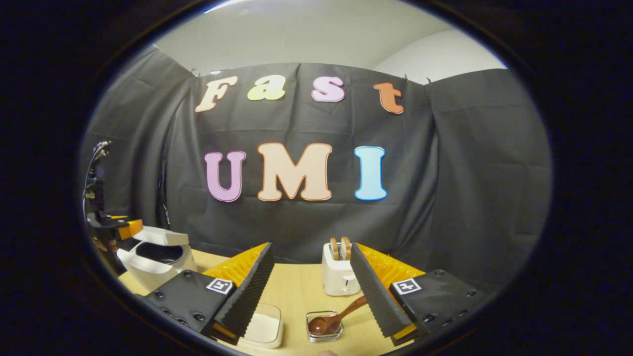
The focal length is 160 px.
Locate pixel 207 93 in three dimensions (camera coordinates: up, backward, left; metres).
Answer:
(0.640, -0.663, 0.689)

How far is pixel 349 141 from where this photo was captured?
841mm

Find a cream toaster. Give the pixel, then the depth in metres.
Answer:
(338, 269), 0.412 metres

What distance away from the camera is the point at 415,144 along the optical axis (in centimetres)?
83.0

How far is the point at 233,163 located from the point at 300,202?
17.17 inches

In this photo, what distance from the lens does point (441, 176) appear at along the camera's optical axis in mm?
762

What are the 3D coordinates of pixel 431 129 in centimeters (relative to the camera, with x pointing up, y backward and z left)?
(41.5, -83.1, -79.7)

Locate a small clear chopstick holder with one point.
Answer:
(324, 332)

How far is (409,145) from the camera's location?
83.9 cm

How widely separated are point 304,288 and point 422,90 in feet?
5.616

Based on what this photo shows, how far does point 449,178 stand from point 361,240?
674mm

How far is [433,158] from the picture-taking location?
809 mm

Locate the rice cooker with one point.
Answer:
(148, 264)

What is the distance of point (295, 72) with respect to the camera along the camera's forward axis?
840 millimetres

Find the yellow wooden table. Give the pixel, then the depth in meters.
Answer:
(296, 291), 0.450 meters

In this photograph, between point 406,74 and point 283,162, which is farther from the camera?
point 406,74

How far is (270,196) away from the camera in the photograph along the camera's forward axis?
786 mm

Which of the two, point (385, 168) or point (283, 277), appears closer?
point (283, 277)

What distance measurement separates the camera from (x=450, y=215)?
64.5 centimetres

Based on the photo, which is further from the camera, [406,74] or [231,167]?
[406,74]

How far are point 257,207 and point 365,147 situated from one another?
69.3 cm
